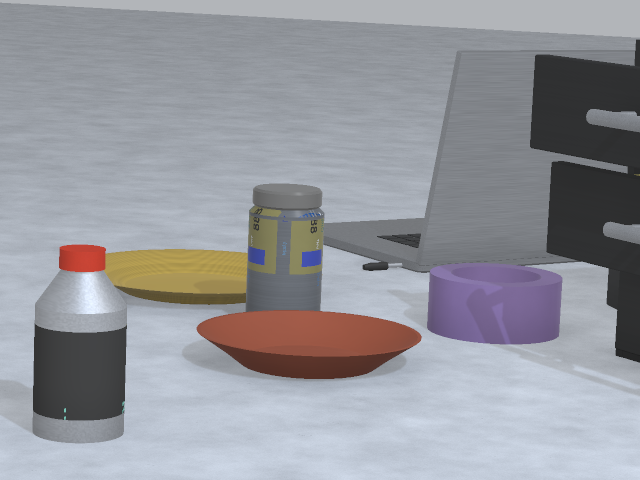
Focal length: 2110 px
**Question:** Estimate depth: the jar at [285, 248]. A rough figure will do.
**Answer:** Roughly 1.7 m.

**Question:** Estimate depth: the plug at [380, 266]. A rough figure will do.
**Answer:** Roughly 2.0 m.

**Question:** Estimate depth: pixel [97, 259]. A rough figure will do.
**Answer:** Roughly 1.4 m.

